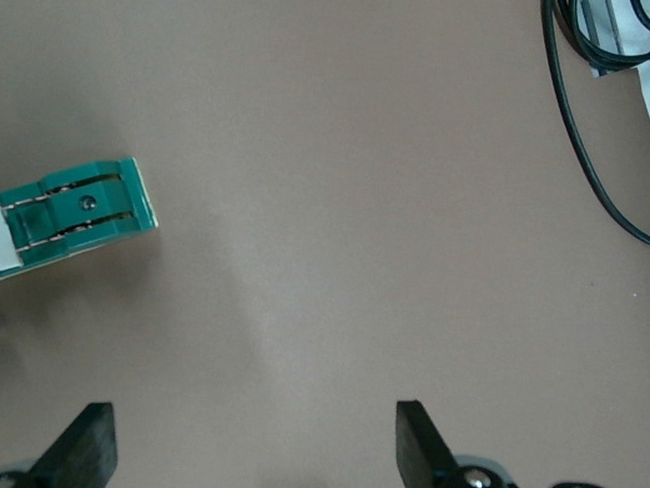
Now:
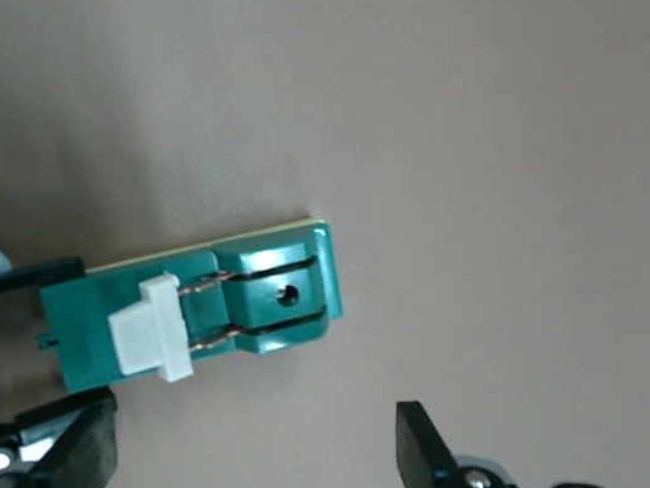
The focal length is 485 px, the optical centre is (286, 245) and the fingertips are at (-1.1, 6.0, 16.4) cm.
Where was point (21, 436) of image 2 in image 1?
out of view
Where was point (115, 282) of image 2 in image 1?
out of view
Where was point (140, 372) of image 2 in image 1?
out of view
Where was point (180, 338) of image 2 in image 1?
[5, 239]
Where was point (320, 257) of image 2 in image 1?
[125, 179]
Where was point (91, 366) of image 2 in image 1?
out of view
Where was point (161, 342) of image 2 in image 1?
out of view
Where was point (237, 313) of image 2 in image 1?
[56, 222]
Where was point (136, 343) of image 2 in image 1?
out of view
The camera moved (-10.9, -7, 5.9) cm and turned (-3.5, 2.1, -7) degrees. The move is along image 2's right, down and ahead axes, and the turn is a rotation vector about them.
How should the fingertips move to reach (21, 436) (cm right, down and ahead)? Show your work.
Same point in image 1: out of view, so can't triangulate
Depth ≈ 18.6 cm
Right of the camera ≈ -10.3 cm
Down from the camera ≈ 7.4 cm
From the fingertips = (right, down, depth) − fingertips = (-10.3, 7.4, 18.6) − (-1.1, 6.0, 16.4) = (-9.2, 1.4, 2.2) cm
Is that point where the fingertips would close? no
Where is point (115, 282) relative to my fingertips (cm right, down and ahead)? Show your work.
Same point in image 1: out of view, so can't triangulate
Depth ≈ 18.6 cm
Right of the camera = (x − centre x) × depth / focal length = (115 − 286) × 18.6 / 485 = -6.6 cm
Down from the camera = (y − centre y) × depth / focal length = (282 − 245) × 18.6 / 485 = 1.4 cm
From the fingertips = (right, down, depth) − fingertips = (-6.6, 1.4, 18.6) − (-1.1, 6.0, 16.4) = (-5.5, -4.6, 2.2) cm
Is that point where the fingertips would close? no
